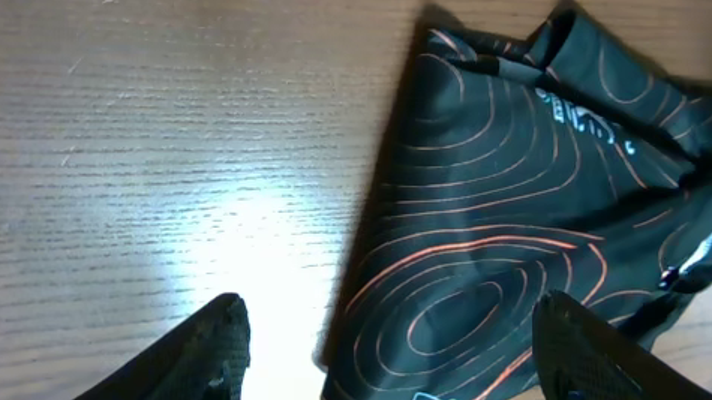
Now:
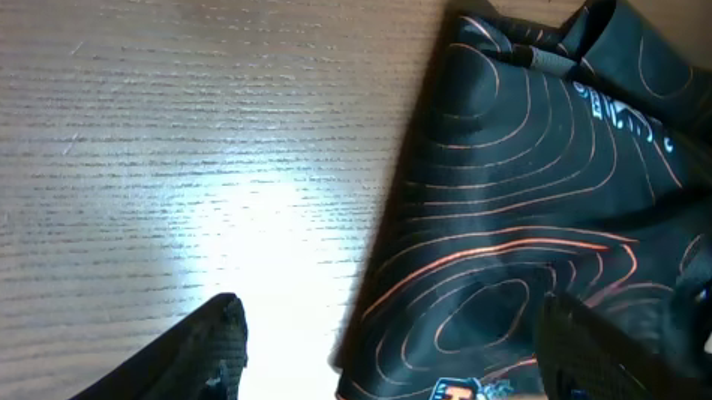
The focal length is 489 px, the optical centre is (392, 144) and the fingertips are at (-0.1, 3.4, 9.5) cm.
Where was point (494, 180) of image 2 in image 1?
[461, 180]
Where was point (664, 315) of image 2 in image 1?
[632, 312]
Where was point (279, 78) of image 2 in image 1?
[263, 91]
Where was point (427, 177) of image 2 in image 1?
[400, 178]
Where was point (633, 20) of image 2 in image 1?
[592, 31]
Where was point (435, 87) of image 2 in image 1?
[407, 95]
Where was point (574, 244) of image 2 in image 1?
[542, 242]
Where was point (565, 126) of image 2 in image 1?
[528, 129]
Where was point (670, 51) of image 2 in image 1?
[629, 60]
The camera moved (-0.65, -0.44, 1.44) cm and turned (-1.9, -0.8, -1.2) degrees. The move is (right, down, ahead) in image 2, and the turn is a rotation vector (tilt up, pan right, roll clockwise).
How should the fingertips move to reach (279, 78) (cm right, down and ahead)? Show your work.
Match in image 1: (263, 91)
Lens distortion: small
Without the rotation = (263, 91) rotated by (1.9, 0.8, 1.2) degrees = (271, 72)
Shift in x = 271 - 279 = -8 px, too small to triangulate
Depth ≈ 19.3 cm
Right of the camera = (x - centre x) * depth / focal length = (279 - 392) * 19.3 / 489 = -4.5 cm
Down from the camera = (y - centre y) * depth / focal length = (78 - 144) * 19.3 / 489 = -2.6 cm
From the fingertips = (right, down, depth) - fingertips = (-4.5, -2.6, 19.3) - (-0.1, 3.4, 9.5) = (-4.4, -6.0, 9.8) cm
Between the fingers? no
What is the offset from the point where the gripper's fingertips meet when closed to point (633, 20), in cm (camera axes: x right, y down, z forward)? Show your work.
Match in image 1: (592, 31)
Lens distortion: small
Without the rotation = (592, 31) rotated by (1.9, 0.8, 1.2) degrees = (604, 17)
Shift in x = 604 - 633 = -29 px
Pixels from centre = 604 - 392 = 212 px
Depth = (focal length * move right - pixels from centre * move ahead) / shift = (489 * (-0.65) - 212 * 1.44) / (-29) = (-317.85 - 305.28) / (-29) = -623.13 / (-29) = 21.5 cm
Right of the camera = (x - centre x) * depth / focal length = (633 - 392) * 21.5 / 489 = 10.6 cm
Down from the camera = (y - centre y) * depth / focal length = (20 - 144) * 21.5 / 489 = -5.5 cm
From the fingertips = (right, down, depth) - fingertips = (10.6, -5.5, 21.5) - (-0.1, 3.4, 9.5) = (10.7, -8.9, 12.0) cm
Between the fingers? no
